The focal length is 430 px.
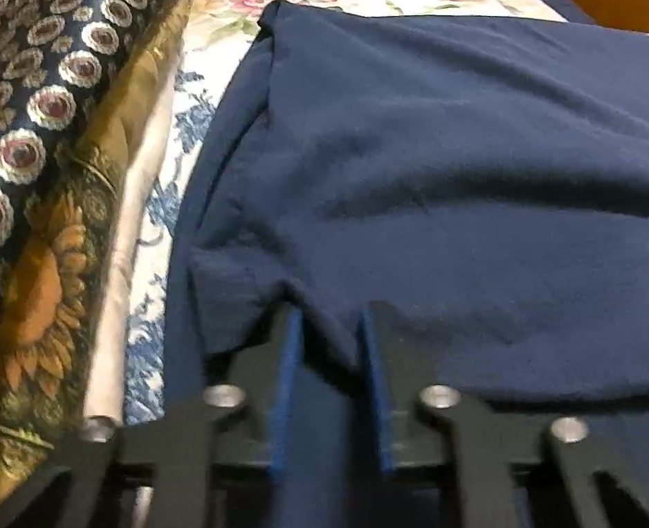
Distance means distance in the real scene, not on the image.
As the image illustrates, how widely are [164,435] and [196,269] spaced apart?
79 mm

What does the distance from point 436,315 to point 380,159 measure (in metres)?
0.06

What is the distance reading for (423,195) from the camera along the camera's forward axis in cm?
15.1

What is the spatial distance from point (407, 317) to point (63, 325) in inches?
3.95

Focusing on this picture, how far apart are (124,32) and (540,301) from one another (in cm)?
17.7

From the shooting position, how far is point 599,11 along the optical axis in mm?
1222

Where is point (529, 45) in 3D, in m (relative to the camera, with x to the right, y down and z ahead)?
(0.128, -0.131, 0.216)

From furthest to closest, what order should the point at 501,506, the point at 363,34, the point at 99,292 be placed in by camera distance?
1. the point at 363,34
2. the point at 99,292
3. the point at 501,506

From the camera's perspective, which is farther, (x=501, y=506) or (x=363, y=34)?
(x=363, y=34)

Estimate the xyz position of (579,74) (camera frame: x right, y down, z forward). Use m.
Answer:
(0.150, -0.106, 0.199)

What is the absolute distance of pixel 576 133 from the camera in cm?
16.3

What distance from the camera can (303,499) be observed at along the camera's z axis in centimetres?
10.9

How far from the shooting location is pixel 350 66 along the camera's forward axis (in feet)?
0.63

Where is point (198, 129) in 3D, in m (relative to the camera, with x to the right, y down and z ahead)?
(-0.063, -0.065, 0.198)

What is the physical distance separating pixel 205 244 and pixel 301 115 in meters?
0.07

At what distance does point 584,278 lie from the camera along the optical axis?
0.441 ft

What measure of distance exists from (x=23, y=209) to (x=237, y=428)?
2.80 inches

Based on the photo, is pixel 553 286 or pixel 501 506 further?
pixel 553 286

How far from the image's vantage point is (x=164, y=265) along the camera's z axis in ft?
0.51

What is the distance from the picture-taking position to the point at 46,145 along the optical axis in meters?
0.09

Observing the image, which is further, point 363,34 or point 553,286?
point 363,34

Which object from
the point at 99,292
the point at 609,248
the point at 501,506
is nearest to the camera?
the point at 501,506

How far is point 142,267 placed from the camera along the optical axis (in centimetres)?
15.2
